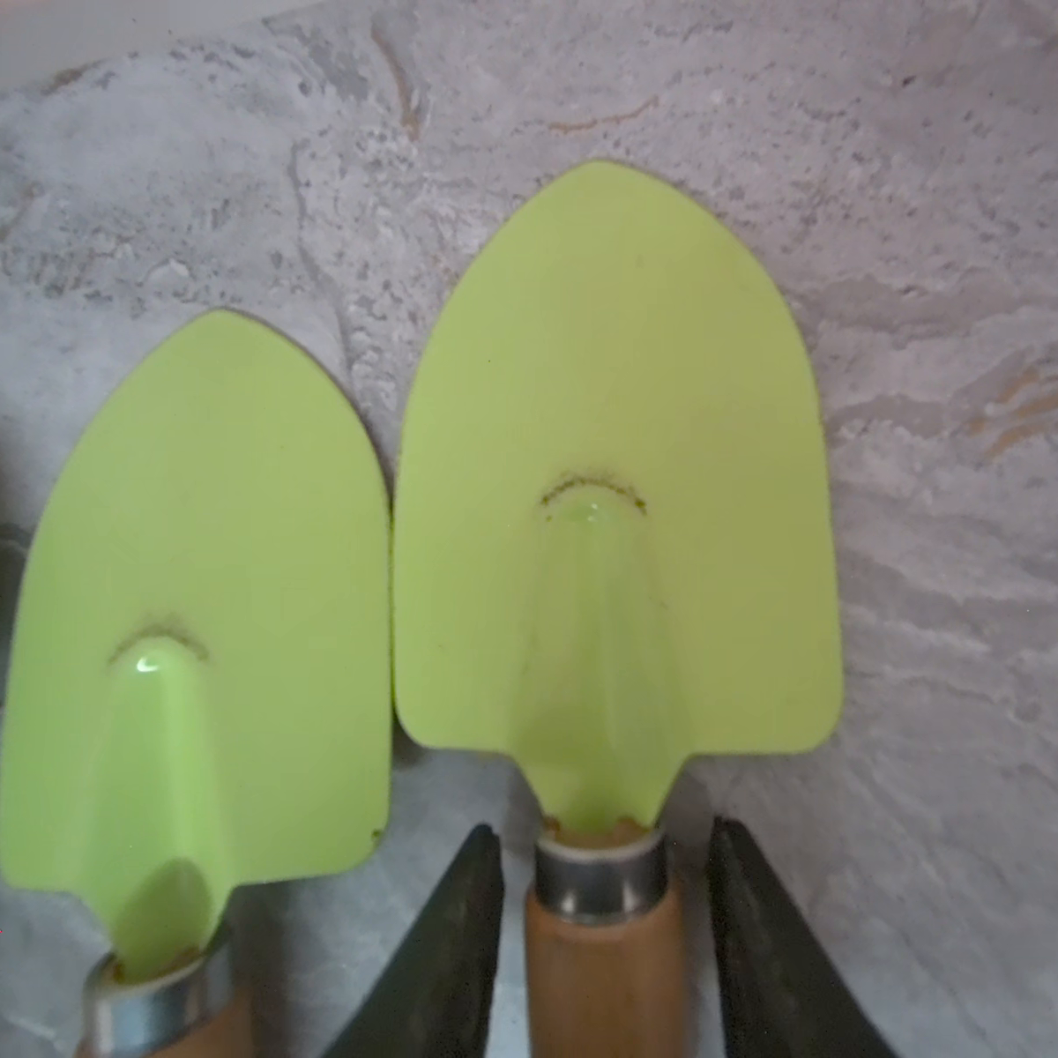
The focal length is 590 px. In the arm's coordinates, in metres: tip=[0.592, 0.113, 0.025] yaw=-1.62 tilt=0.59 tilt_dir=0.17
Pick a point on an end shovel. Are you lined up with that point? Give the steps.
End shovel: at (615, 477)
Where the gripper would land: (617, 859)
Gap right in the image ≈ 0.000 m
Gap up in the image ≈ 0.056 m
Image right, in the arm's axes = (cos(yaw), sin(yaw)) = (cos(-1.62), sin(-1.62)) = (-0.049, -0.999)
Image up, in the arm's axes = (-sin(yaw), cos(yaw)) = (0.999, -0.049)
Move = gap right × image right + gap up × image up = 0.000 × (-0.049, -0.999) + 0.056 × (0.999, -0.049) = (0.056, -0.003) m
New position = tip + move = (0.592, 0.113) + (0.056, -0.003) = (0.648, 0.110) m
Distance to move = √(0.056² + (-0.003)²) = 0.056 m
Lined up (within 0.02 m)? 0.056 ≥ 0.02, so no
